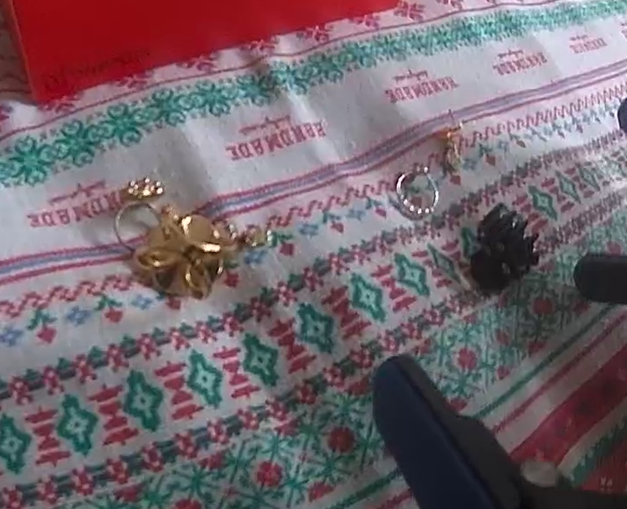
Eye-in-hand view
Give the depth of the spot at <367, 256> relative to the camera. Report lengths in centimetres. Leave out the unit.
16.9

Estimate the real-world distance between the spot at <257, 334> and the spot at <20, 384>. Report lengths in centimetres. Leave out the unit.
6.6

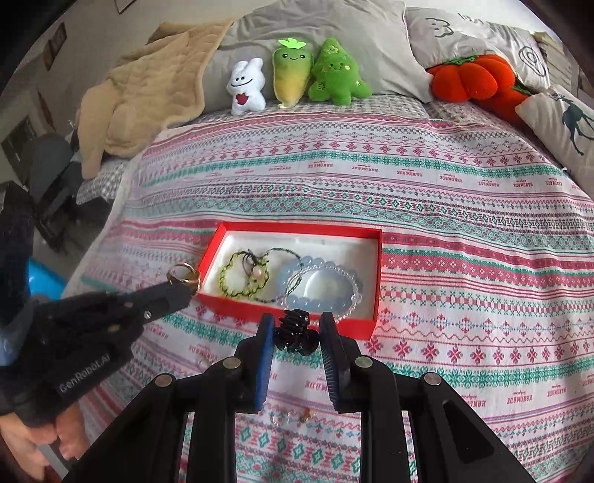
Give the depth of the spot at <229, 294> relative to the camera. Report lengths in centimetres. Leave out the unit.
21.9

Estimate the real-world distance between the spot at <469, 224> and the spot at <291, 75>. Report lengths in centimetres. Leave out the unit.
55.4

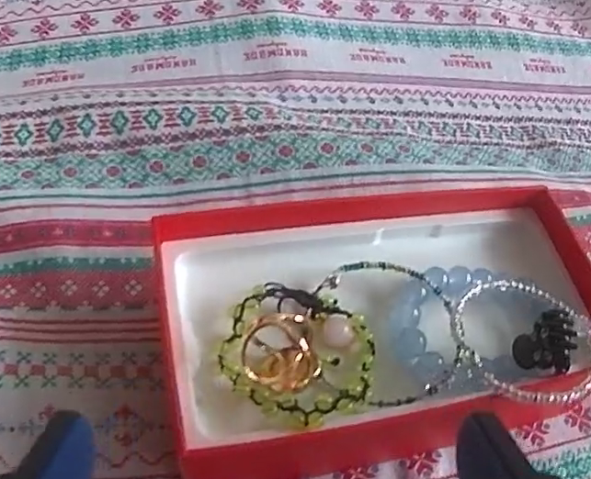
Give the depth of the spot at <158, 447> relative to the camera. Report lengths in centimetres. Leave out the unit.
20.5

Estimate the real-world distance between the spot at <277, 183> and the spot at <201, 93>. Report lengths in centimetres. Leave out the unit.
8.2

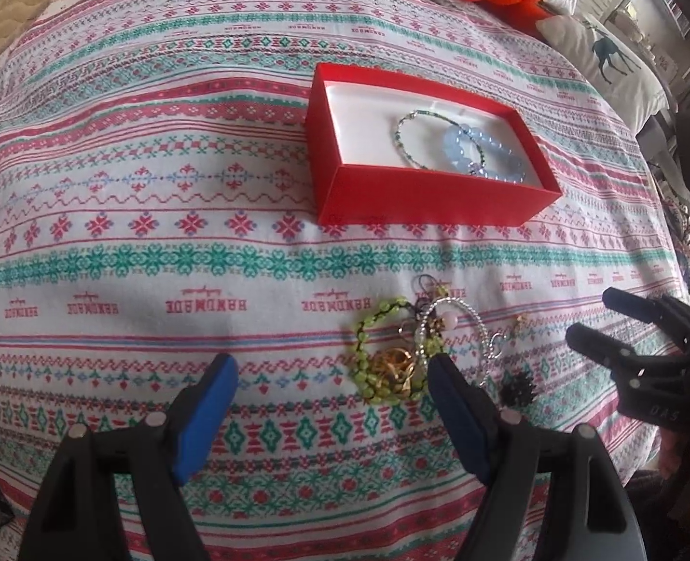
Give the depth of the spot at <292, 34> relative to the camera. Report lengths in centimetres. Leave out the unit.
21.5

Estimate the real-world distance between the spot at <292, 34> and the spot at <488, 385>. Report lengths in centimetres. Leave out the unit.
34.6

